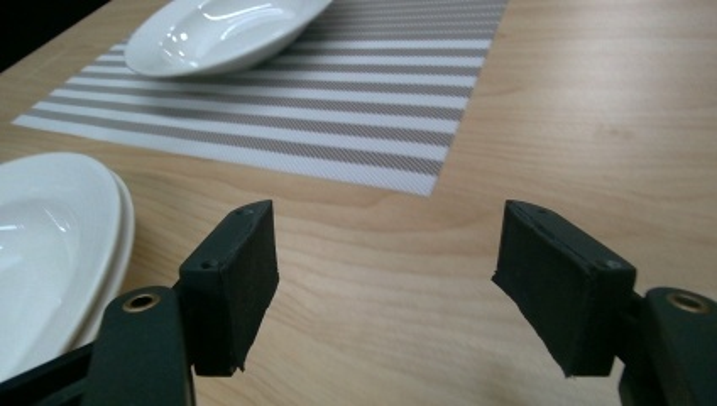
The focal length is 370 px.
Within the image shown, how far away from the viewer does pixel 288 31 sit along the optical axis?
281 millimetres

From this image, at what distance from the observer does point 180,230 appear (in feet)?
0.735

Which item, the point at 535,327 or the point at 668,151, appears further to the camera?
the point at 668,151

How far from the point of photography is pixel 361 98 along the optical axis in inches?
10.23

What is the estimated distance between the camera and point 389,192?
20.2cm

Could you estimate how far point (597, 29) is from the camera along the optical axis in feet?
0.794

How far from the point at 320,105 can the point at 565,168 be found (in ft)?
0.541

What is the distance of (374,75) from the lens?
0.275m

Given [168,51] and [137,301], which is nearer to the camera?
[137,301]

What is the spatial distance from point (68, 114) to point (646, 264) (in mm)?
479

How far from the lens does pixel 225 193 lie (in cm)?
23.4

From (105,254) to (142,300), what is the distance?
110 mm

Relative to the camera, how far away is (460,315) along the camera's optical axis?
0.152 meters

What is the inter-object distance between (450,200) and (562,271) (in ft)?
0.377

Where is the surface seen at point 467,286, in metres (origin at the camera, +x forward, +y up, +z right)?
(0.158, -0.036, 0.047)

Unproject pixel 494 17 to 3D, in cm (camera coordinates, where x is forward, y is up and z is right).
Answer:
(28.2, 14.3, 10.6)

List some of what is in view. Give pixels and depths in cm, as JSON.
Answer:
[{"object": "mat", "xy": [337, 110], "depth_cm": 25.8}]

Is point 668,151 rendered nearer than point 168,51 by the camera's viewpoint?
Yes
